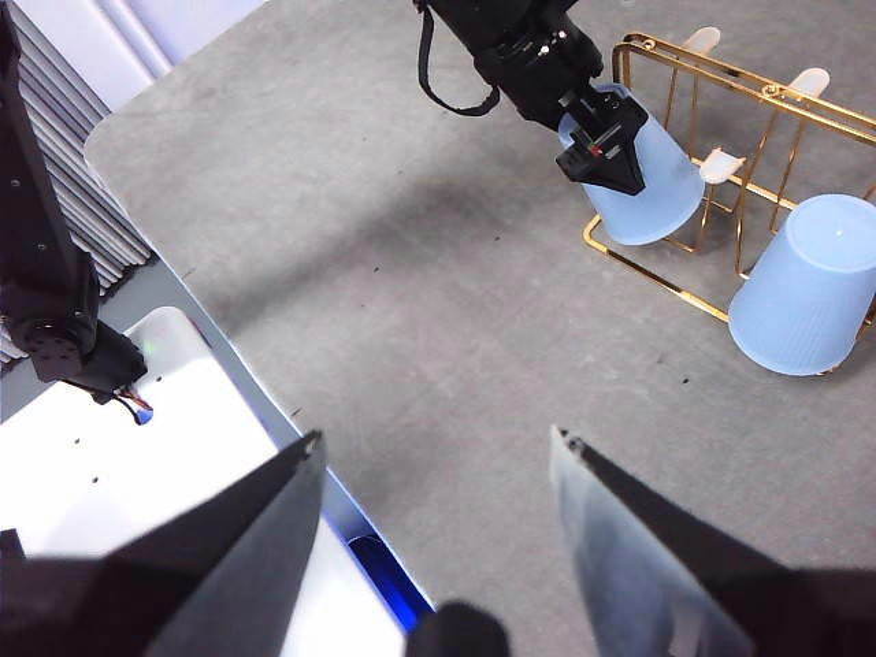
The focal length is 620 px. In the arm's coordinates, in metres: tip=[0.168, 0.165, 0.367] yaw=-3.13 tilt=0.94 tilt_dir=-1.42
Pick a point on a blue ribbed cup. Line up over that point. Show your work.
Blue ribbed cup: pixel (798, 314)
Going straight down, the gripper lands at: (543, 641)
Error right in the picture ~ 0.173 m
Error up in the picture ~ 0.167 m
Picture right, in the arm's axes = (cos(yaw), sin(yaw)) = (cos(-3.13), sin(-3.13)) = (-1.000, -0.012)
Picture up, in the arm's axes = (-sin(yaw), cos(yaw)) = (0.012, -1.000)
Move = error right * picture right + error up * picture up = 0.173 * (-1.000, -0.012) + 0.167 * (0.012, -1.000) = (-0.171, -0.169) m
Goal = tip + move = (0.168, 0.165) + (-0.171, -0.169) = (-0.003, -0.004) m
Length of the move = sqrt((-0.171)**2 + (-0.169)**2) = 0.240 m
Lined up before the move (within 0.02 m)? 0.240 >= 0.02, so no
